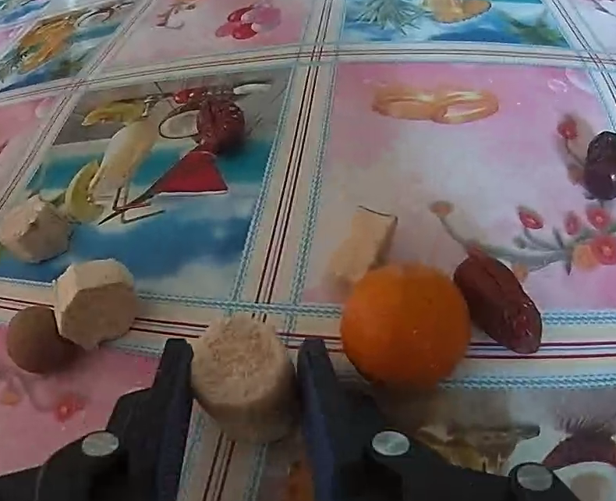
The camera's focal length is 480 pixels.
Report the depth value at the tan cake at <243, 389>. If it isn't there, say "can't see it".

10cm

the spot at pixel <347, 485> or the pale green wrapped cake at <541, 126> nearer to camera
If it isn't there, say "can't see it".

can't see it

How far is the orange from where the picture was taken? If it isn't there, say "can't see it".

11cm

